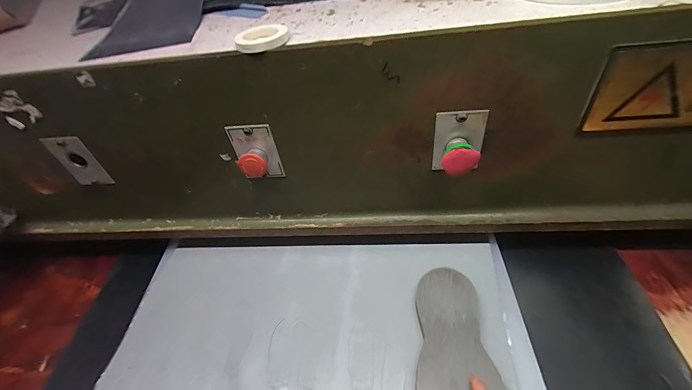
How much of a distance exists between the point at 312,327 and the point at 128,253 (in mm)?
393

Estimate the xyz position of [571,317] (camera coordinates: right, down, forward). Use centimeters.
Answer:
(32.4, 17.5, 47.9)

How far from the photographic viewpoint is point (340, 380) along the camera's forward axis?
1.434ft

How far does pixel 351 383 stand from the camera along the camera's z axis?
43.3 cm

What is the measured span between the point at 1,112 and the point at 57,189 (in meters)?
0.16

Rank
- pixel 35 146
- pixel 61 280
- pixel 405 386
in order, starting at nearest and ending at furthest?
pixel 405 386
pixel 35 146
pixel 61 280

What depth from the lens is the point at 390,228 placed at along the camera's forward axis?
0.53m

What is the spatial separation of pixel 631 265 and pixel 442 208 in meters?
0.31

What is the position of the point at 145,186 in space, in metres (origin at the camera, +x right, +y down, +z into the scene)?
(-0.327, -0.014, 0.545)

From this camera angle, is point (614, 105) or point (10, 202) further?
point (10, 202)

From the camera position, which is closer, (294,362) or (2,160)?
(294,362)

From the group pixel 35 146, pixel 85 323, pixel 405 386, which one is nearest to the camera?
pixel 405 386

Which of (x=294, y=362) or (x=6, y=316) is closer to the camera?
(x=294, y=362)

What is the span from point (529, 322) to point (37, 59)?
81.0 cm

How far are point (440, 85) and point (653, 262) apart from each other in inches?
17.93

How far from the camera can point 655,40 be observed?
0.32 metres

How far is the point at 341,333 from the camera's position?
479mm

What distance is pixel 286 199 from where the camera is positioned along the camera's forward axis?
1.811 ft

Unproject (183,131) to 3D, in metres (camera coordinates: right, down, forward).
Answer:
(-0.233, -0.091, 0.479)

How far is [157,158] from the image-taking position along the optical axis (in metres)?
0.51

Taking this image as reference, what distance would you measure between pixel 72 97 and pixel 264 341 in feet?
1.35

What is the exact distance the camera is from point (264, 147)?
46.2cm

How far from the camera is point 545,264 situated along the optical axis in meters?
0.54
